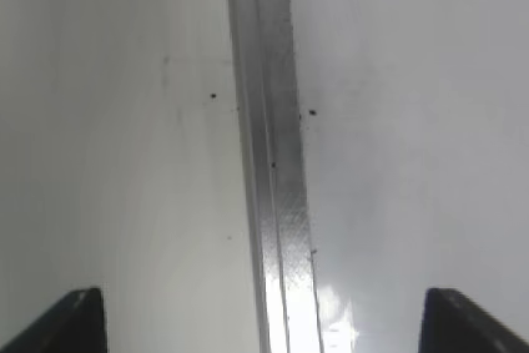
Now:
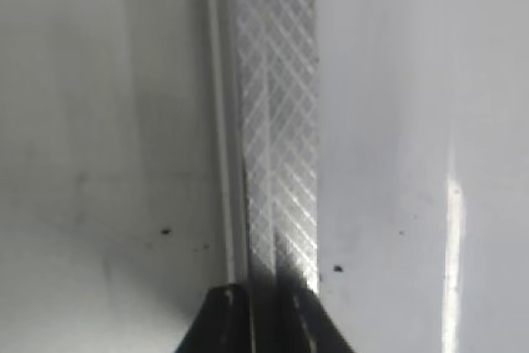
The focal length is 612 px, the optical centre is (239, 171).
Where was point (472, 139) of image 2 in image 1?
[403, 47]
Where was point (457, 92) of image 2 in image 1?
[388, 17]
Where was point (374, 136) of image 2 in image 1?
[335, 42]
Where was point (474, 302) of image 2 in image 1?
[421, 163]
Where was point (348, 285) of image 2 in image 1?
[324, 136]
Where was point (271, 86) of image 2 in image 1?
[267, 6]
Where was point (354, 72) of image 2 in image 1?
[319, 4]
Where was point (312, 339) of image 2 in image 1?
on the gripper
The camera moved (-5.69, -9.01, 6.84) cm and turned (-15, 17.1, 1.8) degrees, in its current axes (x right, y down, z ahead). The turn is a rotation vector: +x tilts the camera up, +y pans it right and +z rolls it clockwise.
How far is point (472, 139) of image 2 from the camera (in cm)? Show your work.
Match in image 1: (403, 47)
Lens distortion: small
Corrected for the turn = (403, 47) rotated by (15, -17.1, -1.8) degrees = (215, -129)
Disparity in y = -129 - 139 = -268 px
Pixels from centre = -129 - 171 = -300 px
Depth = (focal length × move down - pixels from centre × move ahead) / disparity = (612 × (-9.01) - (-300) × 6.84) / (-268) = (-5514.12 - (-2052)) / (-268) = -3462.12 / (-268) = 12.9 cm
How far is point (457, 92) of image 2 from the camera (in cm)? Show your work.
Match in image 1: (388, 17)
Lens distortion: small
Corrected for the turn = (388, 17) rotated by (15, -17.1, -1.8) degrees = (199, -166)
Disparity in x = 199 - 457 = -258 px
Pixels from centre = 199 - 239 = -40 px
Depth = (focal length × move right - pixels from centre × move ahead) / disparity = (612 × (-5.69) - (-40) × 6.84) / (-258) = (-3482.28 - (-273.6)) / (-258) = -3208.68 / (-258) = 12.4 cm
